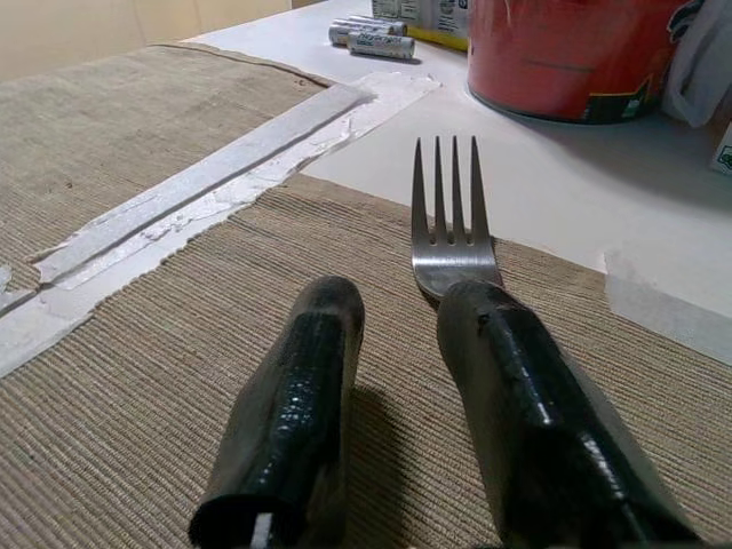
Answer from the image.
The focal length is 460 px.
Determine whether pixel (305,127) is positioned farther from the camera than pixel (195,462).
yes
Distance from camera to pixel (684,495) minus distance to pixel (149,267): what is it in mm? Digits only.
-56
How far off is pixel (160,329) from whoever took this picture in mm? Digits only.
124
